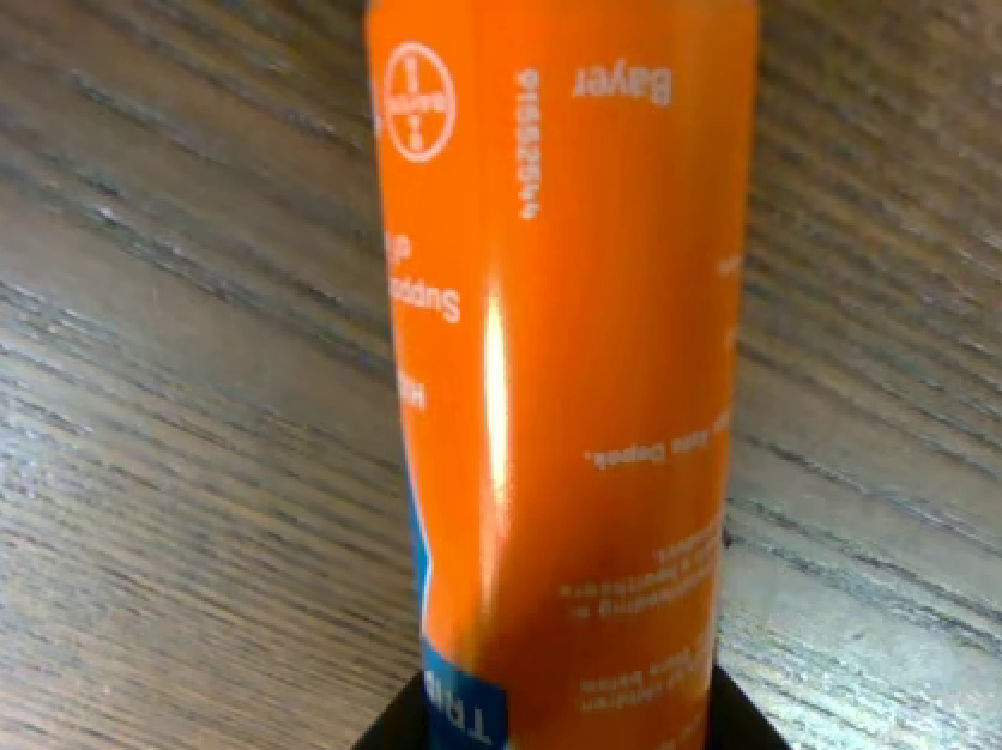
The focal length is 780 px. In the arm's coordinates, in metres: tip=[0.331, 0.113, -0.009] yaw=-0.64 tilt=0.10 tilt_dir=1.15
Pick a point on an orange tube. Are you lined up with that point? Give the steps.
Orange tube: pixel (562, 106)
Going straight down, the gripper lands at: (571, 696)
Gap right in the picture ~ 0.000 m
Gap up in the picture ~ 0.067 m
Picture right, in the arm's axes = (cos(yaw), sin(yaw)) = (cos(-0.64), sin(-0.64)) = (0.802, -0.597)
Picture up, in the arm's axes = (-sin(yaw), cos(yaw)) = (0.597, 0.802)
Move = gap right * picture right + gap up * picture up = 0.000 * (0.802, -0.597) + 0.067 * (0.597, 0.802) = (0.040, 0.054) m
Goal = tip + move = (0.331, 0.113) + (0.040, 0.054) = (0.371, 0.167) m
Length of the move = sqrt(0.040**2 + 0.054**2) = 0.067 m
Lined up (within 0.02 m)? 0.067 >= 0.02, so no
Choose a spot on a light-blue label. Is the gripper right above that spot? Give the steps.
Light-blue label: pixel (466, 717)
Going straight down, the gripper lands at: (571, 696)
Gap right in the picture ~ -0.008 m
Gap up in the picture ~ 0.016 m, after correcting for the viewing angle (in raw pixels, the point is below the landing spot)
Picture right, in the arm's axes = (cos(yaw), sin(yaw)) = (cos(-0.64), sin(-0.64)) = (0.802, -0.597)
Picture up, in the arm's axes = (-sin(yaw), cos(yaw)) = (0.597, 0.802)
Move = gap right * picture right + gap up * picture up = -0.008 * (0.802, -0.597) + 0.016 * (0.597, 0.802) = (0.003, 0.018) m
Goal = tip + move = (0.331, 0.113) + (0.003, 0.018) = (0.334, 0.131) m
Length of the move = sqrt(0.003**2 + 0.018**2) = 0.018 m
Lined up (within 0.02 m)? 0.018 < 0.02, so yes
